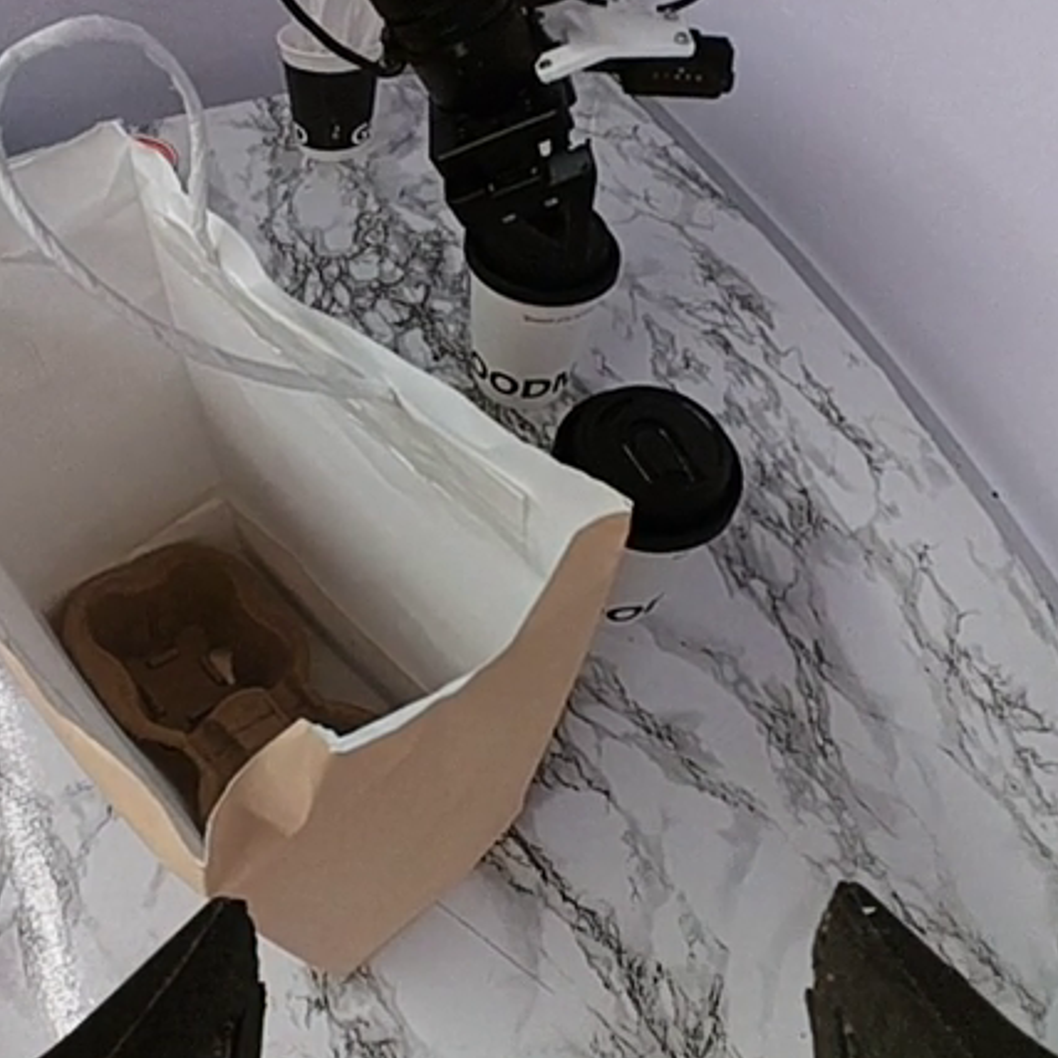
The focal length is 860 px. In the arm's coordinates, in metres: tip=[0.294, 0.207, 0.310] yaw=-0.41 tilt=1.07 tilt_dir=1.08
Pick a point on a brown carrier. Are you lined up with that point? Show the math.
Brown carrier: at (179, 650)
Where the gripper would land if lowered straight down: (439, 1015)
Error right in the picture ≈ -0.139 m
Error up in the picture ≈ 0.169 m
Picture right, in the arm's axes = (cos(yaw), sin(yaw)) = (cos(-0.41), sin(-0.41)) = (0.917, -0.399)
Picture up, in the arm's axes = (-sin(yaw), cos(yaw)) = (0.399, 0.917)
Move = error right × picture right + error up × picture up = -0.139 × (0.917, -0.399) + 0.169 × (0.399, 0.917) = (-0.060, 0.210) m
Target = tip + move = (0.294, 0.207) + (-0.060, 0.210) = (0.234, 0.417) m
Distance to move = √((-0.060)² + 0.210²) = 0.218 m
Lined up (within 0.02 m)? 0.218 ≥ 0.02, so no
